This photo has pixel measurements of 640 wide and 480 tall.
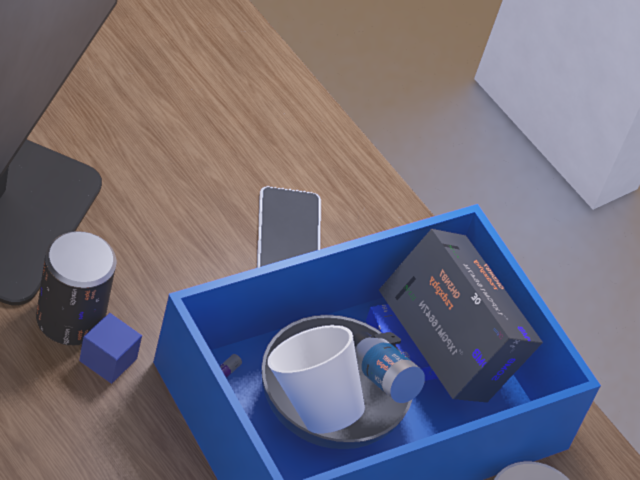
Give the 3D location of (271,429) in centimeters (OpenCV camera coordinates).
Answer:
(-5.1, 20.0, 226.1)

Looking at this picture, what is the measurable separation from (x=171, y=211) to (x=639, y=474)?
0.599 metres

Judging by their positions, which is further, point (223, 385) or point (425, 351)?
point (425, 351)

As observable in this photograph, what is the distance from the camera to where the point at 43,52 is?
2.257 m

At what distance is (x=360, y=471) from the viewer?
6.935ft

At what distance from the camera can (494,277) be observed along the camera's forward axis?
2.315 m

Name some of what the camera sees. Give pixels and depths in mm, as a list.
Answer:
- can [74,286]: 2200 mm
- phone [287,224]: 2439 mm

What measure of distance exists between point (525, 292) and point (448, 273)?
89 mm

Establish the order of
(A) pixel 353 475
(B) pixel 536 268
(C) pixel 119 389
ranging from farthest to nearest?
(B) pixel 536 268
(C) pixel 119 389
(A) pixel 353 475

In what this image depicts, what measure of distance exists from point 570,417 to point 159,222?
0.515 metres

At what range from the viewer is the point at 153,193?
96.04 inches

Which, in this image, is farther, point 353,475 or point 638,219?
point 638,219

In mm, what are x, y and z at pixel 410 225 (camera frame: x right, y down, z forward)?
(98, -16, 2324)

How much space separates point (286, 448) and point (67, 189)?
403 millimetres

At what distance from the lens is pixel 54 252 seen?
2217mm

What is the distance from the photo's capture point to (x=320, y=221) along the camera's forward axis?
246.2 centimetres

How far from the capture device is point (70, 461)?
2.191 m

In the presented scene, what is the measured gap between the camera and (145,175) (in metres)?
2.454
